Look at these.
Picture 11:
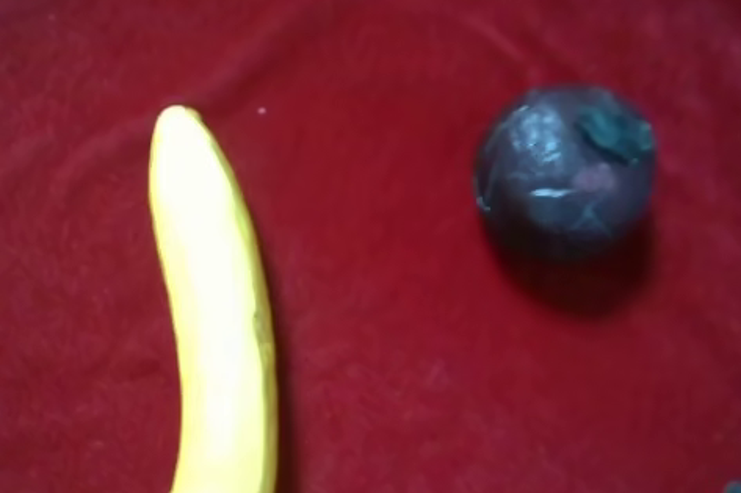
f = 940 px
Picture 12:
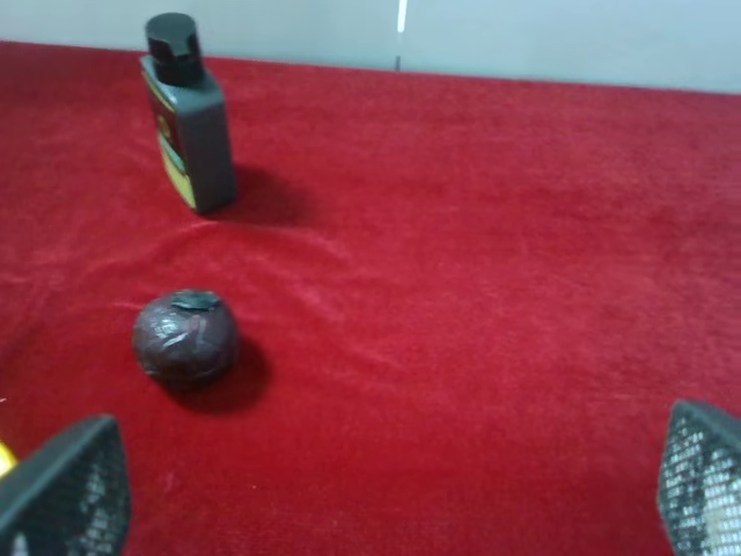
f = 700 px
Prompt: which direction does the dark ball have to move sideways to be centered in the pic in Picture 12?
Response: right

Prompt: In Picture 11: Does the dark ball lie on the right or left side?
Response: right

